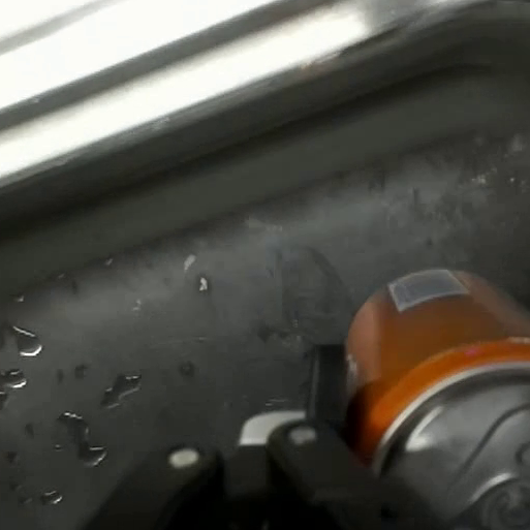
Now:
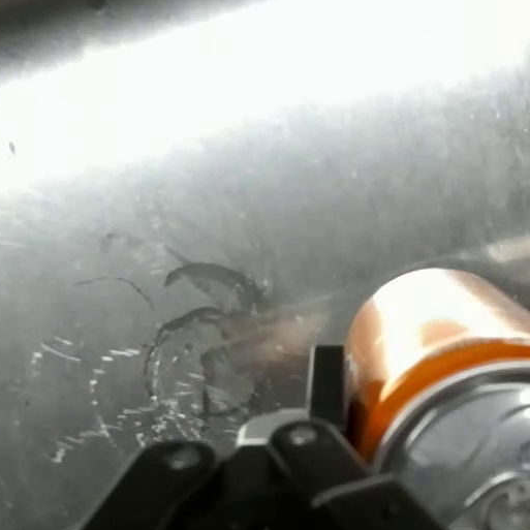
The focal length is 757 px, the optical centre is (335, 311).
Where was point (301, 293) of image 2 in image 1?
hidden
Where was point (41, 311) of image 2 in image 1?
[226, 378]
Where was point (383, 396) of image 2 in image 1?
moved
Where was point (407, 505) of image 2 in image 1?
on the gripper
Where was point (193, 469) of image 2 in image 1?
on the gripper
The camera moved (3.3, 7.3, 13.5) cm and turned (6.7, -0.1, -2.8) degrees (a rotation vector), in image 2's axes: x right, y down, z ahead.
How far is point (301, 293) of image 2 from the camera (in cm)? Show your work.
Same point in image 1: hidden, so can't triangulate
Estimated depth ≈ 22.5 cm
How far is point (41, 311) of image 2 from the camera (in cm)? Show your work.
Same point in image 1: (226, 378)
Lens distortion: small
Corrected for the turn = (226, 378) rotated by (-6.7, 0.1, 2.8) degrees = (220, 463)
Disparity in x = 220 - 41 = 179 px
Pixels from centre = 220 - 335 = -115 px
Depth = (focal length · move right - pixels from centre · move ahead) / disparity = (757 · 3.3 - (-115) · 13.5) / 179 = (2498.1 - (-1552.5)) / 179 = 4050.6 / 179 = 22.6 cm
